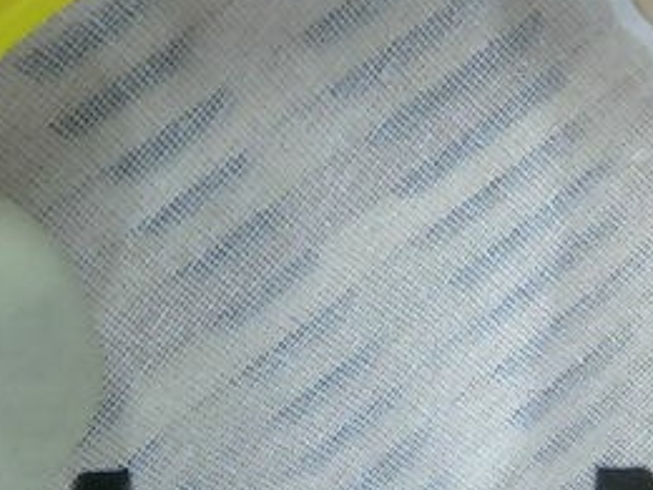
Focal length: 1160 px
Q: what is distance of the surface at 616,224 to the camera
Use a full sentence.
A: The range from the camera to the surface at 616,224 is 285 millimetres.
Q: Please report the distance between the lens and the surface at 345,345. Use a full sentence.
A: The surface at 345,345 lies at roughly 269 millimetres from the camera.
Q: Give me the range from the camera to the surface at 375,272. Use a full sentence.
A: The z-distance from the camera to the surface at 375,272 is 266 millimetres.
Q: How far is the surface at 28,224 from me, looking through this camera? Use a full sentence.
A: The depth of the surface at 28,224 is 214 millimetres.
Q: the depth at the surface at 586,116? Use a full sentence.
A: Along the camera's viewing axis, the surface at 586,116 is 272 millimetres out.
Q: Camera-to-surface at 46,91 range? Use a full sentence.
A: The depth at the surface at 46,91 is 223 millimetres.
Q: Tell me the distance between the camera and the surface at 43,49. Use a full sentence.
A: The camera is separated from the surface at 43,49 by 220 millimetres.
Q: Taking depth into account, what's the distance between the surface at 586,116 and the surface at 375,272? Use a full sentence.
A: Measured point to point, the surface at 586,116 and the surface at 375,272 are 61 millimetres apart.
